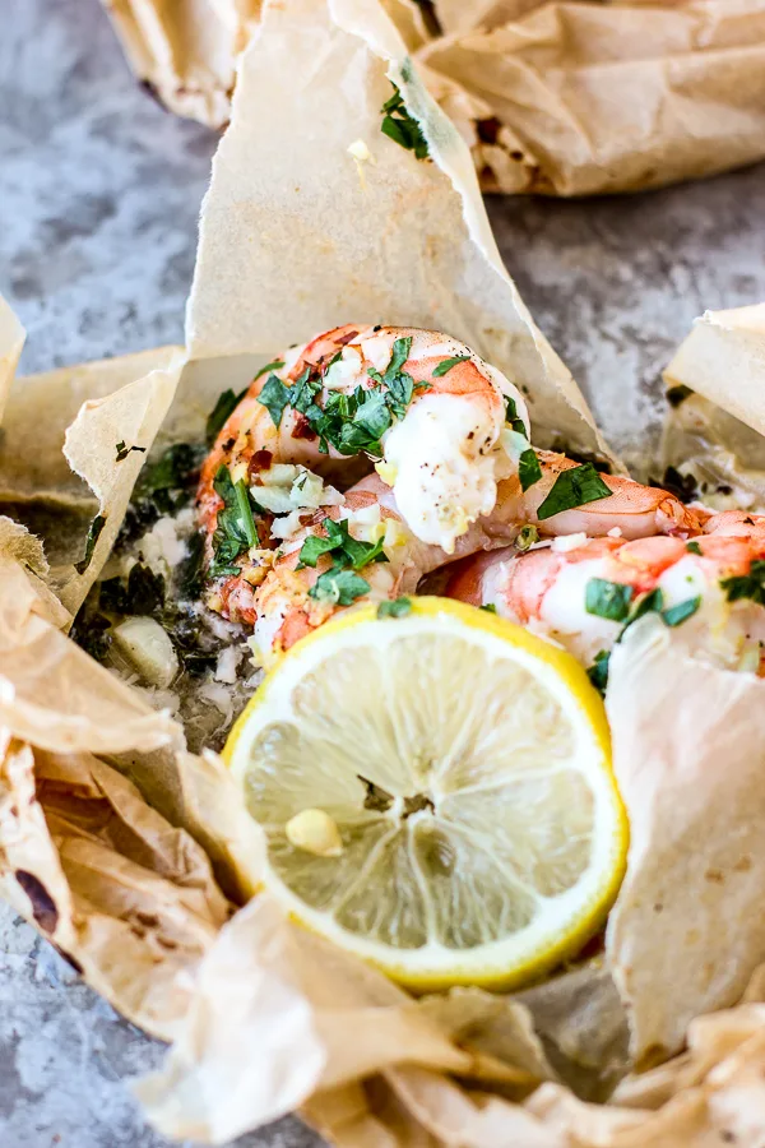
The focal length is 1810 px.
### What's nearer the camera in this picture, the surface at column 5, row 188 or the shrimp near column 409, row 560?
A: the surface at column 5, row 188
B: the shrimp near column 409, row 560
B

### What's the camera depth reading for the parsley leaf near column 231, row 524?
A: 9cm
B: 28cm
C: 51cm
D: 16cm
B

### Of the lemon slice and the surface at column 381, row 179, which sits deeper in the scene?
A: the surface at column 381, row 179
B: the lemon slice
A

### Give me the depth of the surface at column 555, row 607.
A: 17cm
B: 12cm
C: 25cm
C

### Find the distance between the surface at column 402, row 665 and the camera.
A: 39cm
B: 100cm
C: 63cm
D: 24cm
D

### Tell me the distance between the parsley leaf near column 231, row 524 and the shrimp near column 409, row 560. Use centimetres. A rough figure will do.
3cm

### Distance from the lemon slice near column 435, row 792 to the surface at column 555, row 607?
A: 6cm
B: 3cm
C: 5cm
B

